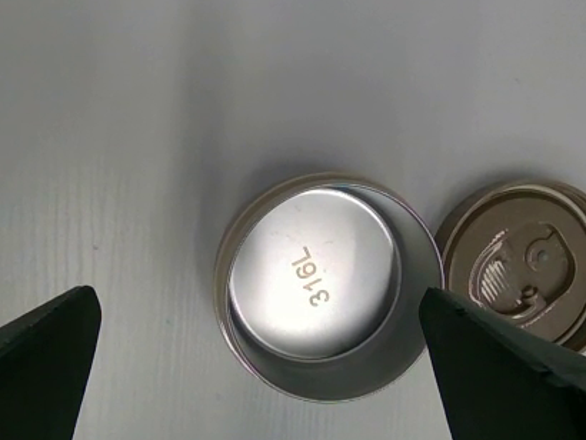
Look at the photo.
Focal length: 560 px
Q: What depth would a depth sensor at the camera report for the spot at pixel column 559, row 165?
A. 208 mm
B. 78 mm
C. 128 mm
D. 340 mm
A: D
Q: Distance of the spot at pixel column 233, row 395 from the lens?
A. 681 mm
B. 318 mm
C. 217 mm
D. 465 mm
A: B
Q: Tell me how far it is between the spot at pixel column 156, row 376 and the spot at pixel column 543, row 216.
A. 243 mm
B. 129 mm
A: A
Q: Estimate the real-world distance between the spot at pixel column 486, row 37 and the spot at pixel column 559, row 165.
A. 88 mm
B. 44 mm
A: A
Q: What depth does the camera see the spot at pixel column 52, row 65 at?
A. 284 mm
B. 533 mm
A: A
